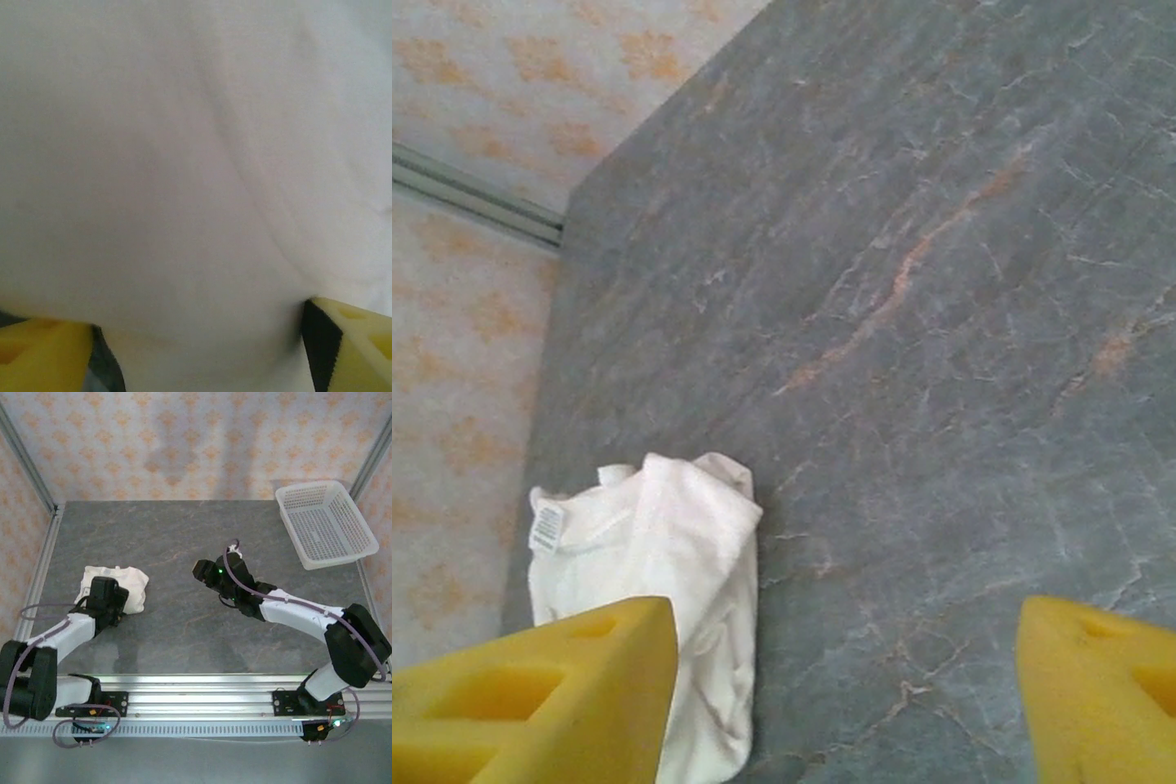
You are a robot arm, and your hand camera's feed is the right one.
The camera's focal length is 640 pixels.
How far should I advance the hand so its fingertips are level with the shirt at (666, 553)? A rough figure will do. 17 cm
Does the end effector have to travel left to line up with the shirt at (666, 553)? Yes
